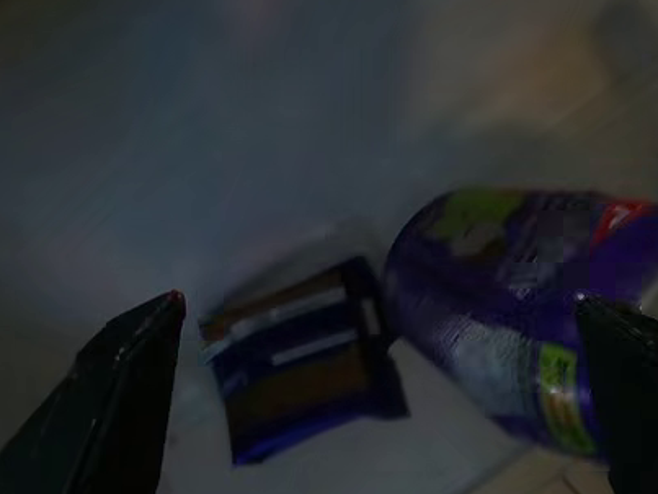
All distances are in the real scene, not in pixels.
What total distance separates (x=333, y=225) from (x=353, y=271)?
2.3 cm

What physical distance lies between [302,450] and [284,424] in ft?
0.096

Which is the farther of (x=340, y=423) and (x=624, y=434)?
(x=340, y=423)

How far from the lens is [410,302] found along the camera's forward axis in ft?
0.790

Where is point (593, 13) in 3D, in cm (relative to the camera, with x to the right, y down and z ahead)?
(11.5, -10.1, 28.0)

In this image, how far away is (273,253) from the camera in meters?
0.297

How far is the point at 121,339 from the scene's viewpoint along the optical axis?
88mm

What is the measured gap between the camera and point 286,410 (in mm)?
271

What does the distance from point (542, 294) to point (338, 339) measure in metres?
0.126

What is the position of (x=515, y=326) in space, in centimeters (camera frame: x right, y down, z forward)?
(4.8, 2.1, 17.1)

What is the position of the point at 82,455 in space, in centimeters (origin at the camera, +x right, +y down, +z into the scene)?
(-2.7, 2.3, 7.0)

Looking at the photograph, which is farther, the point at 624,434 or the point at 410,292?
the point at 410,292

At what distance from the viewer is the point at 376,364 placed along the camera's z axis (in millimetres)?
273

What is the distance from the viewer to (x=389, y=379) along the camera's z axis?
10.62 inches

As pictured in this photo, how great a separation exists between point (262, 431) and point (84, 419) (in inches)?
8.02

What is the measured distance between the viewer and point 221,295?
11.77 inches

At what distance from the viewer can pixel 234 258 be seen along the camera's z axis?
0.962ft

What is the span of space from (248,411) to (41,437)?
20.8cm

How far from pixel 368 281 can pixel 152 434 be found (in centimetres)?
20.4

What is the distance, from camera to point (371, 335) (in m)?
0.277
